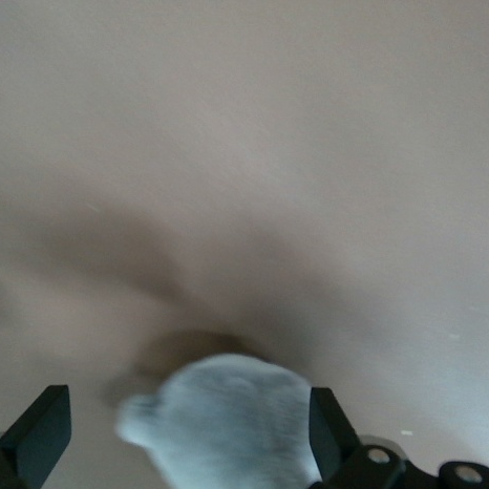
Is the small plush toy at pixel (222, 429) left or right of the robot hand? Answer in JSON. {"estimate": "right"}
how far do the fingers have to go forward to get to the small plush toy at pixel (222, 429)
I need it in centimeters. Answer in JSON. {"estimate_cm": 2.0}
